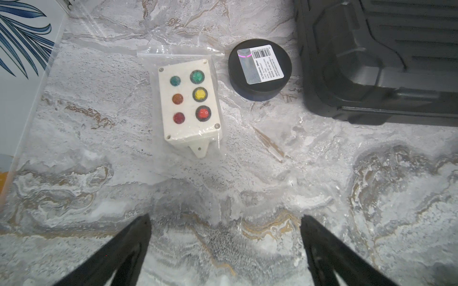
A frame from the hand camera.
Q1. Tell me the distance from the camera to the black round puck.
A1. approximately 20.3 cm

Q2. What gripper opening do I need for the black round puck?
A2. approximately 8.0 cm

